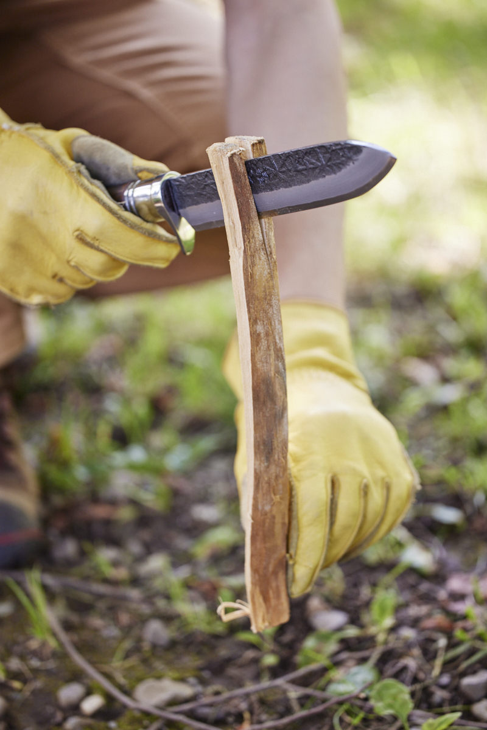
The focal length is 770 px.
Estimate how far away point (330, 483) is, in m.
0.511
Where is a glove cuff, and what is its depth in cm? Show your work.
Position in the image: (307, 344)
Endpoints: (223, 358), (349, 336)
Span in pixels = sqrt((349 - 223)^2 + (358 - 336)^2) = 128 px
Real span: about 9.6 cm
Distance from the camera = focal length * real span / span in pixels = 770 * 9.6 / 128 = 57.8 cm
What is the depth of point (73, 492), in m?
0.755
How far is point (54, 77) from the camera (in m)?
0.733
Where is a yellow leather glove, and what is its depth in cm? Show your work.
Position in the image: (330, 446)
Endpoints: (301, 302), (347, 555)
Span in pixels = sqrt((347 - 301)^2 + (555 - 302)^2) = 257 px
Real span: about 17.7 cm
Distance from the camera = focal length * real span / span in pixels = 770 * 17.7 / 257 = 53.0 cm
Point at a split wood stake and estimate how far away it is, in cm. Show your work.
Position in the image: (257, 381)
Endpoints: (243, 136), (272, 625)
Span in pixels = sqrt((272 - 243)^2 + (625 - 136)^2) = 490 px
Real span: about 30.4 cm
Distance from the camera = focal length * real span / span in pixels = 770 * 30.4 / 490 = 47.8 cm
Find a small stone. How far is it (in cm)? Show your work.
Position in the image: (162, 692)
Endpoints: (134, 693), (193, 691)
Span in pixels = sqrt((193 - 134)^2 + (693 - 691)^2) = 59 px
Real span: about 4.2 cm
Distance from the camera = focal length * real span / span in pixels = 770 * 4.2 / 59 = 54.8 cm
